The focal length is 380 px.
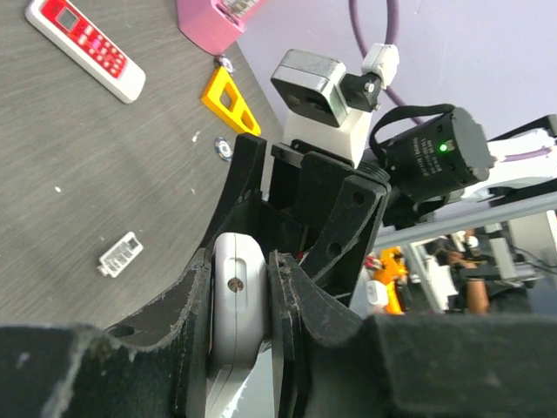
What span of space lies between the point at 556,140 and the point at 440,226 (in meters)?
0.339

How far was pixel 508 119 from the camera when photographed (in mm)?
717

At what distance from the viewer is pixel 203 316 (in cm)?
9.9

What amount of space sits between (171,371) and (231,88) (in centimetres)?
63.2

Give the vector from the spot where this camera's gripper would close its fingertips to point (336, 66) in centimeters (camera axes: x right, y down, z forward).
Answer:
(4.5, -9.8, 6.2)

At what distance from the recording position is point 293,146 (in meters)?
0.264

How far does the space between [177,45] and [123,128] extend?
208mm

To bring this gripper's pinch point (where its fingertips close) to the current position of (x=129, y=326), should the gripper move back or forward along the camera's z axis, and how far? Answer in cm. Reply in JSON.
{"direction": "back", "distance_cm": 7.4}

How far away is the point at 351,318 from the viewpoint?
8.2cm

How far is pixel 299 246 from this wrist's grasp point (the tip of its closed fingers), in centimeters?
12.2

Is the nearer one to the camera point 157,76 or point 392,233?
point 157,76

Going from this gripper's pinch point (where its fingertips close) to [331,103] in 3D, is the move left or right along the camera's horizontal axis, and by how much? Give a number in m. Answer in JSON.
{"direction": "right", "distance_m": 0.042}

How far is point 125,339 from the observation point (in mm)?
68

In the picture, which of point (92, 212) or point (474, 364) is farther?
point (92, 212)

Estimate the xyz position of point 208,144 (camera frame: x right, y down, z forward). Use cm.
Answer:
(-10.6, -9.8, 56.1)

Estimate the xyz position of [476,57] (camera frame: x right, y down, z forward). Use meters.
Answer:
(0.347, -0.266, 0.680)

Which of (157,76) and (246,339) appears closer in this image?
(246,339)

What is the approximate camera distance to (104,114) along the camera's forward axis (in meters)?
0.408

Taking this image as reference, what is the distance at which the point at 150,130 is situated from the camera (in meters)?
0.465

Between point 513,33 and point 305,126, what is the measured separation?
0.593 m

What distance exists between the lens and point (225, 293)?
118mm

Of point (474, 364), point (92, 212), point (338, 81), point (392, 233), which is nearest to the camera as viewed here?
point (474, 364)

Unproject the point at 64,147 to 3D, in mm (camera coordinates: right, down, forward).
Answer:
(-211, -61, 356)

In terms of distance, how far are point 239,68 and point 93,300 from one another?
1.741 ft

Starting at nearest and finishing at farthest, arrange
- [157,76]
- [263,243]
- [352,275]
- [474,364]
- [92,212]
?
[474,364] < [352,275] < [263,243] < [92,212] < [157,76]

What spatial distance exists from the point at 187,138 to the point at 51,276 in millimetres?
272

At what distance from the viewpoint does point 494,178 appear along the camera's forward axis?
16.74 inches
